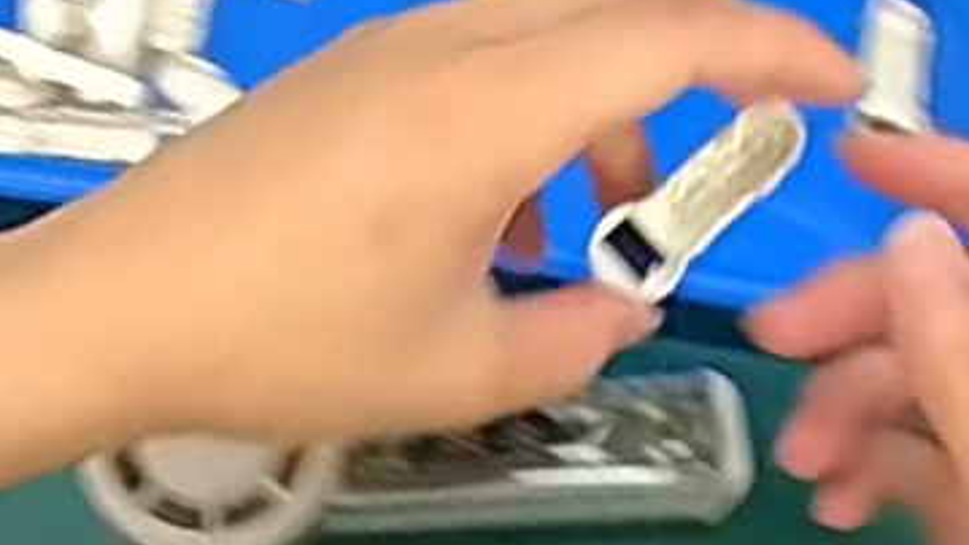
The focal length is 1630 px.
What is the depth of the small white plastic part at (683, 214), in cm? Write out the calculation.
Endpoints: (787, 102), (605, 286)
Actual size ≈ 5.3 cm
Apparent size = √((787 - 605)² + (286 - 102)²) = 259 px
Distance = focal length × actual size / apparent size = 1630 × 5.3 / 259 = 33.4 cm
